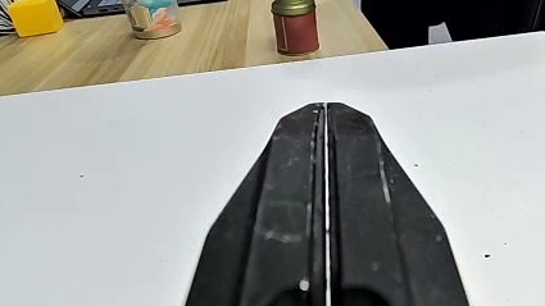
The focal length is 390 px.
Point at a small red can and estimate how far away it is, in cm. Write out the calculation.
Pixel: (293, 7)
Opposite edges: (274, 23), (315, 19)
Apparent size = √((315 − 274)² + (23 − 19)²) = 41 px
Actual size ≈ 5.1 cm
Depth = focal length × actual size ÷ apparent size = 390 × 5.1 ÷ 41 = 48.5 cm
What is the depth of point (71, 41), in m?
0.585
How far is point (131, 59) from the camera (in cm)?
51.4
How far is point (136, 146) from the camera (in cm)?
31.5
